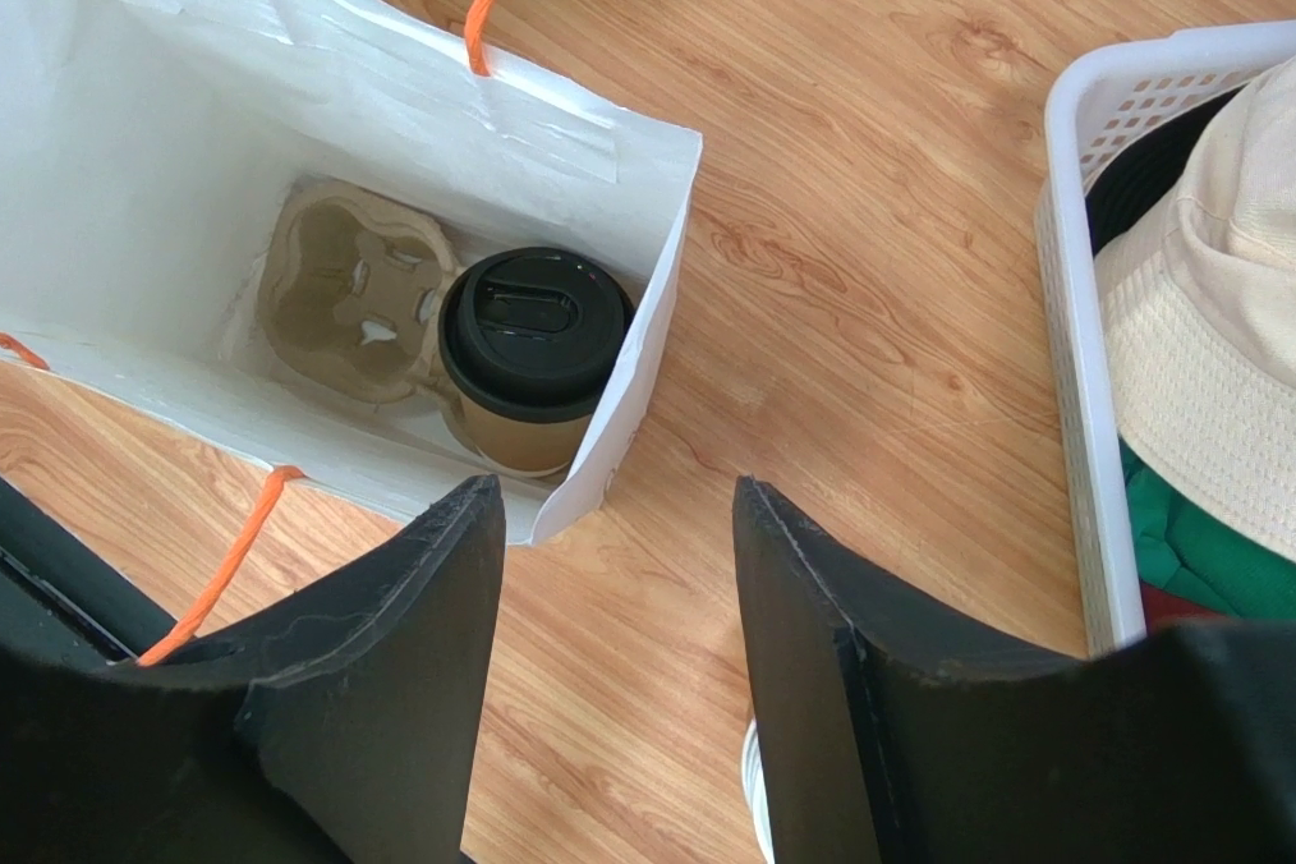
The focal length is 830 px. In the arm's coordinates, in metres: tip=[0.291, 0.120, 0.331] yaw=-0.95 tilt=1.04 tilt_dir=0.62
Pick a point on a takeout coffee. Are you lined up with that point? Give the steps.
Takeout coffee: at (538, 338)
Where the gripper would land if lowered straight down: (620, 519)
Error right in the image ≈ -0.034 m
Error up in the image ≈ 0.074 m
Image right, in the arm's axes = (cos(yaw), sin(yaw)) = (cos(-0.95), sin(-0.95)) = (0.582, -0.813)
Image up, in the arm's axes = (-sin(yaw), cos(yaw)) = (0.813, 0.582)
Move = error right × image right + error up × image up = -0.034 × (0.582, -0.813) + 0.074 × (0.813, 0.582) = (0.040, 0.071) m
Goal = tip + move = (0.291, 0.120) + (0.040, 0.071) = (0.331, 0.191) m
Length of the move = √(0.040² + 0.071²) = 0.081 m
Lined up (within 0.02 m)? 0.081 ≥ 0.02, so no
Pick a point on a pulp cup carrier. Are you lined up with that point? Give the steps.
Pulp cup carrier: at (350, 290)
Where the gripper would land if lowered straight down: (620, 519)
Error right in the image ≈ -0.156 m
Error up in the image ≈ 0.130 m
Image right, in the arm's axes = (cos(yaw), sin(yaw)) = (cos(-0.95), sin(-0.95)) = (0.582, -0.813)
Image up, in the arm's axes = (-sin(yaw), cos(yaw)) = (0.813, 0.582)
Move = error right × image right + error up × image up = -0.156 × (0.582, -0.813) + 0.130 × (0.813, 0.582) = (0.015, 0.202) m
Goal = tip + move = (0.291, 0.120) + (0.015, 0.202) = (0.306, 0.322) m
Length of the move = √(0.015² + 0.202²) = 0.203 m
Lined up (within 0.02 m)? 0.203 ≥ 0.02, so no
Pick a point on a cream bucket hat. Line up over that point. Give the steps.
Cream bucket hat: at (1290, 327)
Where the gripper would land if lowered straight down: (620, 519)
Error right in the image ≈ 0.256 m
Error up in the image ≈ 0.069 m
Image right, in the arm's axes = (cos(yaw), sin(yaw)) = (cos(-0.95), sin(-0.95)) = (0.582, -0.813)
Image up, in the arm's axes = (-sin(yaw), cos(yaw)) = (0.813, 0.582)
Move = error right × image right + error up × image up = 0.256 × (0.582, -0.813) + 0.069 × (0.813, 0.582) = (0.205, -0.168) m
Goal = tip + move = (0.291, 0.120) + (0.205, -0.168) = (0.496, -0.048) m
Length of the move = √(0.205² + (-0.168)²) = 0.265 m
Already lined up (within 0.02 m)? 0.265 ≥ 0.02, so no
